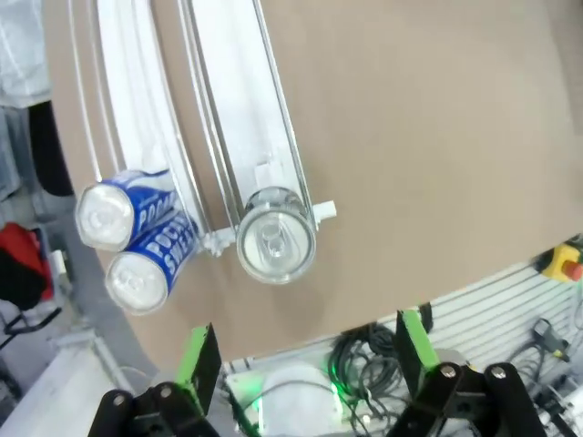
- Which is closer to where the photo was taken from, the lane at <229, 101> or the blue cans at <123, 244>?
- the blue cans
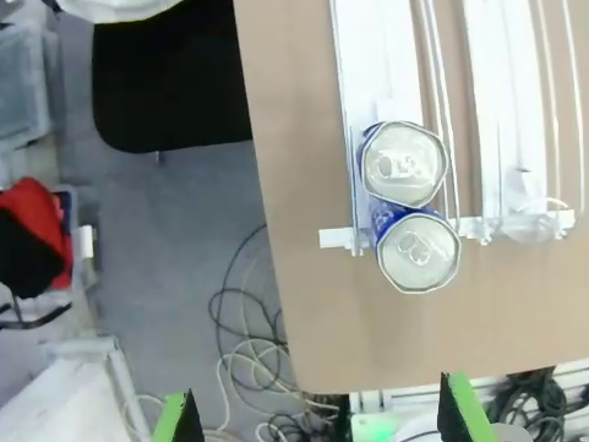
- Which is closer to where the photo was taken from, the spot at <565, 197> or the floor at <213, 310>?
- the spot at <565, 197>
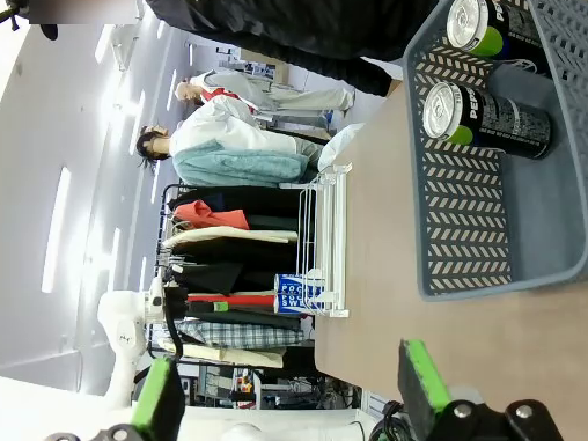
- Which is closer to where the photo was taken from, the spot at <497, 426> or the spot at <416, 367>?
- the spot at <497, 426>
